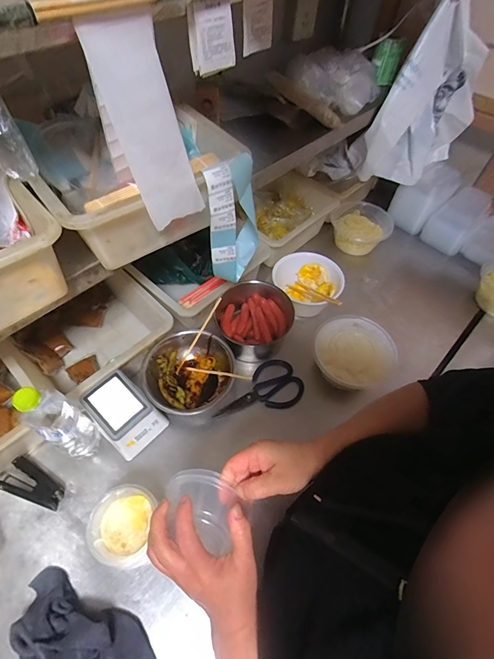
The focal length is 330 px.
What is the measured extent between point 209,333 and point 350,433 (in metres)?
0.392

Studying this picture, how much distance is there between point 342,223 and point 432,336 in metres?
0.389

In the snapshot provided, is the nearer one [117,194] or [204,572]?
[204,572]

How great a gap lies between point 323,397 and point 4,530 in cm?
63.9

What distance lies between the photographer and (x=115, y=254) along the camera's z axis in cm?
46.7

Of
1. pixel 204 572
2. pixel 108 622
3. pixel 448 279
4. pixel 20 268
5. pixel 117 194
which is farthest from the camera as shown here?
pixel 448 279

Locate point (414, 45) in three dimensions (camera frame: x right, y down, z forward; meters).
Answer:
(0.386, -0.657, 0.769)

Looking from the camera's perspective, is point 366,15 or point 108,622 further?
point 366,15

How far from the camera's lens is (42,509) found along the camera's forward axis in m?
0.571

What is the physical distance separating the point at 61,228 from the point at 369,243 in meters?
0.744

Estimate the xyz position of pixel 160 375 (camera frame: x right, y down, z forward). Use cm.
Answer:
(-18.2, 9.7, 69.9)

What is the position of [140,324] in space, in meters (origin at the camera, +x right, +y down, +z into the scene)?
(-0.254, -0.012, 0.795)

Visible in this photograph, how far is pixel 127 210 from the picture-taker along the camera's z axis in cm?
40.8

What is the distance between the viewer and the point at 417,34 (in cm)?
75.3

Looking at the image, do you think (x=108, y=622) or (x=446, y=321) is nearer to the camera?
(x=108, y=622)

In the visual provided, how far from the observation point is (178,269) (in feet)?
2.562

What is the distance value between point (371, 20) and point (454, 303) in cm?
74.5

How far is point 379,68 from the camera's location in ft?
2.785

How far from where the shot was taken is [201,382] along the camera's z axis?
2.316 ft

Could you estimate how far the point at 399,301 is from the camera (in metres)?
0.871

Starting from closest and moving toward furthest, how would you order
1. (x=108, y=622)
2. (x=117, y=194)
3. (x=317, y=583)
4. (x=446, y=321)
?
1. (x=317, y=583)
2. (x=117, y=194)
3. (x=108, y=622)
4. (x=446, y=321)

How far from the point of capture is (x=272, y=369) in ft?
2.438

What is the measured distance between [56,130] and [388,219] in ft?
2.752
